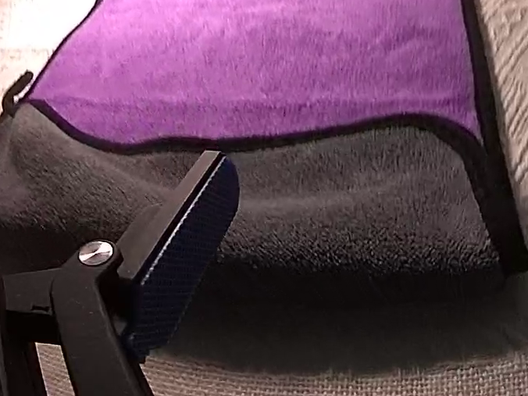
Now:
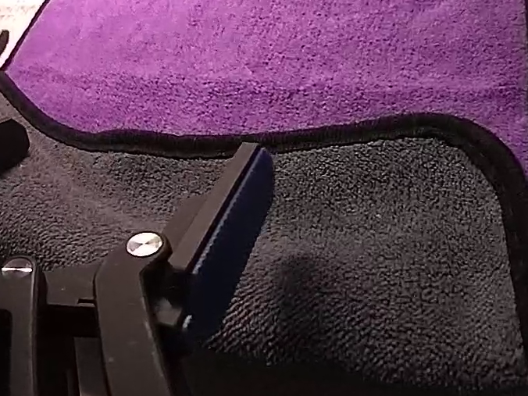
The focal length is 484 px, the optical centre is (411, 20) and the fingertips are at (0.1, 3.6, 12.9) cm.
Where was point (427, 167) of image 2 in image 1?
[409, 144]
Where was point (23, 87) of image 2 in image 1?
[51, 112]
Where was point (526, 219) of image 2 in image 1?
[482, 166]
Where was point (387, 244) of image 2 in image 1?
[388, 189]
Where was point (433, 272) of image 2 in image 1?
[422, 202]
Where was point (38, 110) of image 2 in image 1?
[74, 128]
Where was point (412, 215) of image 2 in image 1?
[402, 173]
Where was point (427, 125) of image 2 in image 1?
[405, 120]
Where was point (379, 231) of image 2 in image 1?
[381, 183]
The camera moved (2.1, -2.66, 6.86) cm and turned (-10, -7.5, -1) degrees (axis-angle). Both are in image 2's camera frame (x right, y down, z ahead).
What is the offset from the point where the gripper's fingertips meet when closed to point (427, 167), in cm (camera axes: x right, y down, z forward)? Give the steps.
Match in image 1: (409, 144)
Lens distortion: small
Without the rotation = (409, 144) rotated by (10, 7.5, 1) degrees = (471, 58)
Shift in y = 58 - 167 = -109 px
Pixels from centre = 58 - 20 = 38 px
Depth = (focal length · move down - pixels from centre · move ahead) / shift = (484 · (-2.66) - 38 · 6.86) / (-109) = (-1287.44 - 260.68) / (-109) = -1548.12 / (-109) = 14.2 cm
Right of the camera ≈ 0.5 cm
Down from the camera ≈ 4.5 cm
From the fingertips = (right, down, depth) - fingertips = (0.5, 4.5, 14.2) - (0.1, 3.6, 12.9) = (0.4, 0.9, 1.3) cm
Would the fingertips close on that exact spot? maybe
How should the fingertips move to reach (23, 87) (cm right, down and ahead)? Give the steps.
Match in image 1: (51, 112)
Lens distortion: too large to triangulate
Estimated depth ≈ 19.9 cm
Right of the camera ≈ -21.2 cm
Down from the camera ≈ 3.7 cm
From the fingertips = (right, down, depth) - fingertips = (-21.2, 3.7, 19.9) - (0.1, 3.6, 12.9) = (-21.3, 0.1, 7.0) cm
Would the fingertips close on that exact spot? no
